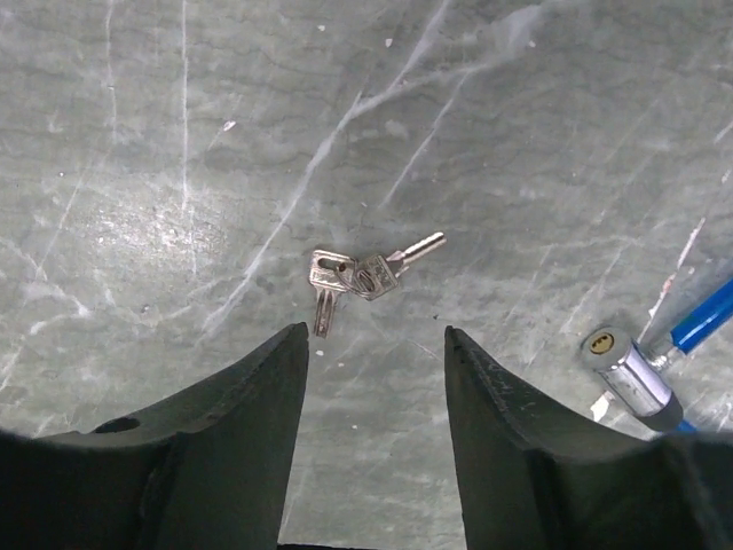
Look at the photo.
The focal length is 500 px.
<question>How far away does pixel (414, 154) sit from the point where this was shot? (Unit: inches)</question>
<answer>That's 7.3 inches.</answer>
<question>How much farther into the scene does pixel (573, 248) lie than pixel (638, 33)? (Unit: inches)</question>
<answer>1.3 inches behind.</answer>
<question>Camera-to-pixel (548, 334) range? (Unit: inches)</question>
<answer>About 8.9 inches.</answer>
